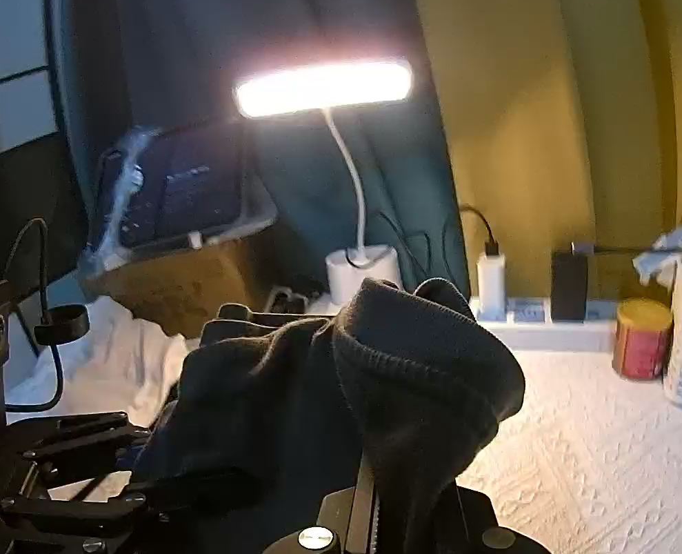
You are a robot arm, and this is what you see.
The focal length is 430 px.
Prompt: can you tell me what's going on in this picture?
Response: a robot gripper is holding a dark piece of clothing over a white textured table, with a lit lamp, plugged-in chargers and curtains behind it.

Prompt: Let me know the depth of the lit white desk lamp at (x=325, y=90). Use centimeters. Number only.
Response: 35.5

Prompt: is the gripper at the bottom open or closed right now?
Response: it looks closed on some dark fabric.

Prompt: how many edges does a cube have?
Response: a cube has twelve edges.

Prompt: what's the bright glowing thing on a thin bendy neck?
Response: a desk lamp

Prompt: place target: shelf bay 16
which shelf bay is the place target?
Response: bay 16

